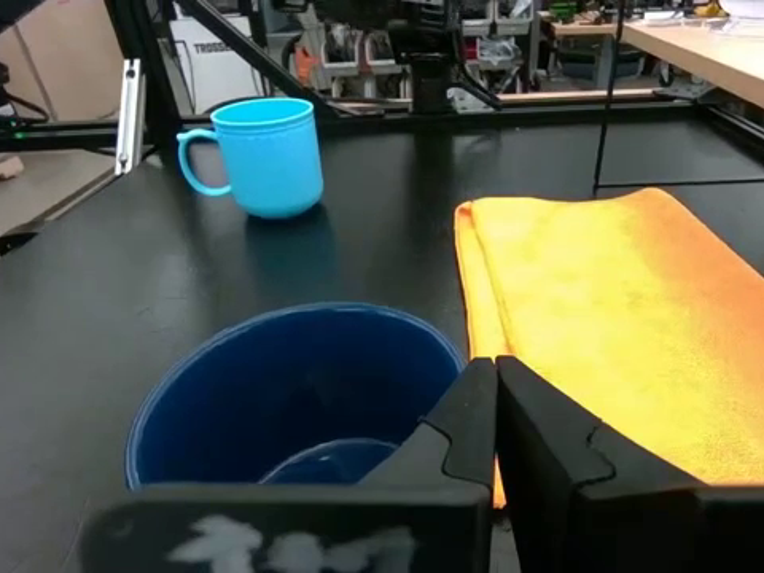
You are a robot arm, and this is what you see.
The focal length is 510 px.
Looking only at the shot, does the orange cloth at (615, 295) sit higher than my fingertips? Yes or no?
Yes.
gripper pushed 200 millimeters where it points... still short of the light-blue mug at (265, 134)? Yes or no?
Yes
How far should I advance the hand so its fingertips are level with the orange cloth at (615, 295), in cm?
Around 22.8 centimeters forward.
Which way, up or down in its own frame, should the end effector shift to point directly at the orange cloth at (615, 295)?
Move down.
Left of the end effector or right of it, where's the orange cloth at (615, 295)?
Right for the orange cloth at (615, 295).
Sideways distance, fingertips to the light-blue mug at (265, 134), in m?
0.162 meters left.
